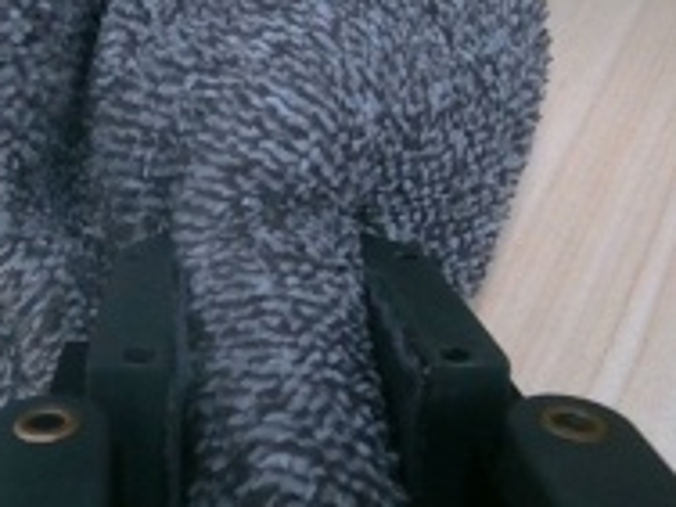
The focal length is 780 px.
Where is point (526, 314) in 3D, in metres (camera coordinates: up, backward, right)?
(-0.011, -0.146, 0.032)

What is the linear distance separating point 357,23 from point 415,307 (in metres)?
0.043

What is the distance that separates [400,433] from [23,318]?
47 millimetres

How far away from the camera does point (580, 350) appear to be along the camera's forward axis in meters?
0.145

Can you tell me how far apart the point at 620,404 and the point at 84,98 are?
0.335ft

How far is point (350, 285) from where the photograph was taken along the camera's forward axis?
0.090 meters

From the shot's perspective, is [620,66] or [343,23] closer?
[343,23]

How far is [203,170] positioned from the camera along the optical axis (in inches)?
3.67

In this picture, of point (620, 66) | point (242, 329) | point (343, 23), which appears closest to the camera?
point (242, 329)

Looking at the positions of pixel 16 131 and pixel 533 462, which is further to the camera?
pixel 16 131

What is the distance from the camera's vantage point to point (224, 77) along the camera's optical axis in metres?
0.098

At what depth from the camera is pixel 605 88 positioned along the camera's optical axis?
0.173 metres

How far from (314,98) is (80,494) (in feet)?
0.182

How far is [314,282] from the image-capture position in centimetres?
8.7

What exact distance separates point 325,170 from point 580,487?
0.148ft

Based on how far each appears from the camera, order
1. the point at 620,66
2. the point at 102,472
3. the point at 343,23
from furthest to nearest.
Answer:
the point at 620,66, the point at 343,23, the point at 102,472

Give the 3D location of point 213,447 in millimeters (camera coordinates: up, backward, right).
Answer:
(-19, -76, -12)

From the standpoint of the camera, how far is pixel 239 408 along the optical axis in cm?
7.8

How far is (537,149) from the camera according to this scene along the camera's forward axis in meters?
0.162

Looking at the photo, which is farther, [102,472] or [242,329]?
[242,329]

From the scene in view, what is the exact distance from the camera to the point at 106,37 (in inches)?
4.01

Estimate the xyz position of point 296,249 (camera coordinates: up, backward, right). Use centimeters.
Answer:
(0.0, -9.0, -0.5)
